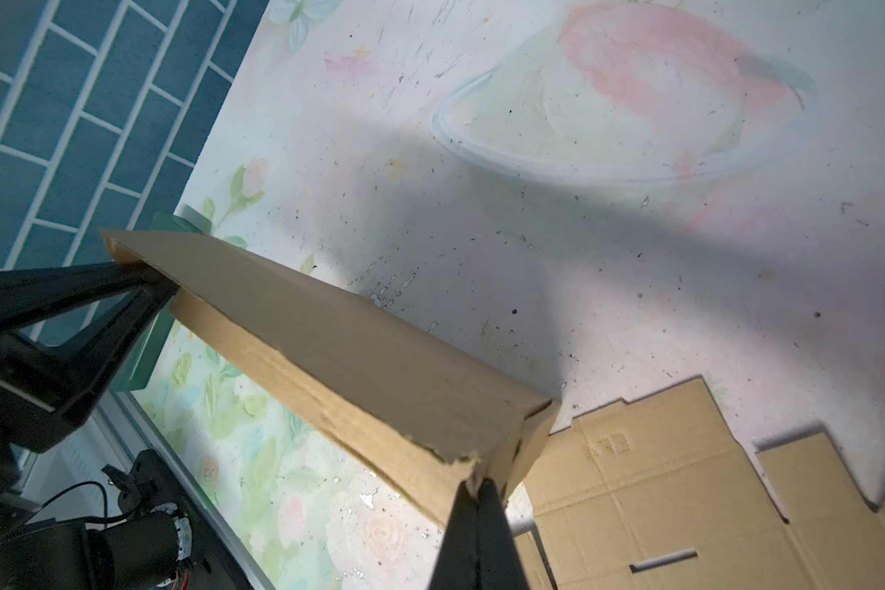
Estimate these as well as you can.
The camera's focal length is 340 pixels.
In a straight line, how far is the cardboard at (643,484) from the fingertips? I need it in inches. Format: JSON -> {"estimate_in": 7.0}
